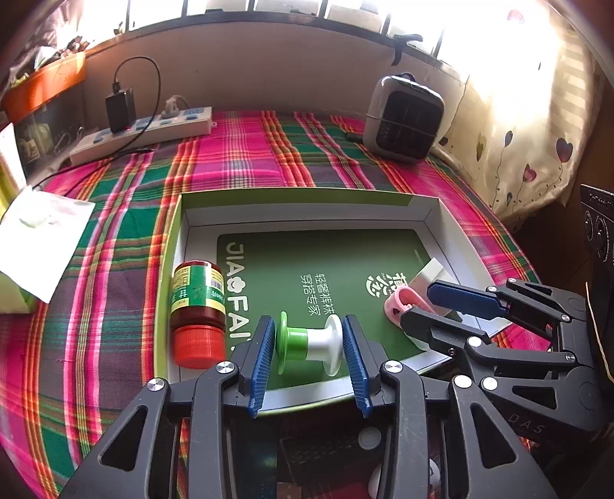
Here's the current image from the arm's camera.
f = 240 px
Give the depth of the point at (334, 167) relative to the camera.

Close to 28.0 cm.

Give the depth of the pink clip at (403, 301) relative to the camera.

Close to 15.2 cm.

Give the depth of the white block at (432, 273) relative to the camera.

Close to 16.5 cm.

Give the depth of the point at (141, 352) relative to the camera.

Close to 11.3 cm.

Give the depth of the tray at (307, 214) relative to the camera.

Close to 19.5 cm.

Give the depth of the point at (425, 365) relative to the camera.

Close to 13.9 cm.

